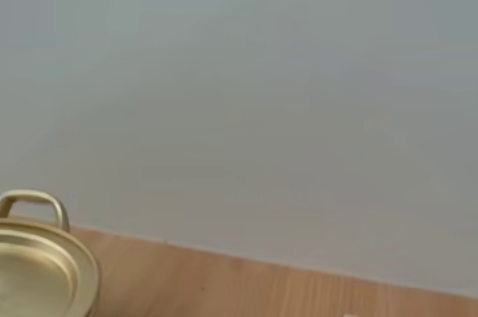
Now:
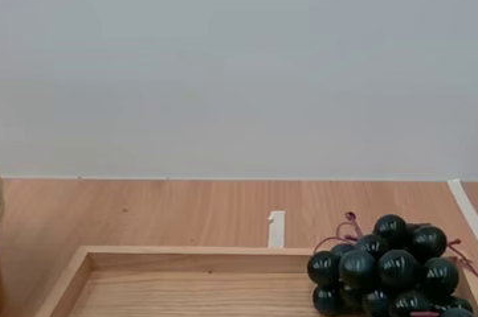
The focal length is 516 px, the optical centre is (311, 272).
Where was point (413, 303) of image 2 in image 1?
out of view
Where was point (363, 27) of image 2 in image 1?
[468, 154]
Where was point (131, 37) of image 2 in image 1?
[240, 130]
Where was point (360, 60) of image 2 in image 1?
[459, 183]
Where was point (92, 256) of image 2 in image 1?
out of view
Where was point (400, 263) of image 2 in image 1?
out of view
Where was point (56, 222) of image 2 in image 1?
[138, 292]
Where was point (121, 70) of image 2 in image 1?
[224, 156]
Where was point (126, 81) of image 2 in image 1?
[227, 166]
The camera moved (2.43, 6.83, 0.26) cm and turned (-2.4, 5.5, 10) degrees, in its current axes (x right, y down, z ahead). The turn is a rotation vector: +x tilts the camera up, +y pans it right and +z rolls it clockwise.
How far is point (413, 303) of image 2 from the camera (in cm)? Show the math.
Same point in image 1: out of view, so can't triangulate
Depth ≈ 25.4 cm
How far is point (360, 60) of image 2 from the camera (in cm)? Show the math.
Same point in image 1: (459, 183)
Lens distortion: small
Without the rotation = (459, 183) rotated by (2.4, -5.5, -10) degrees = (389, 143)
Shift in y = 143 - 60 = 83 px
Pixels from centre = 143 - 272 = -129 px
Depth = (focal length · move down - pixels from centre · move ahead) / shift = (516 · 6.83 - (-129) · 0.26) / 83 = (3524.28 - (-33.54)) / 83 = 3557.82 / 83 = 42.9 cm
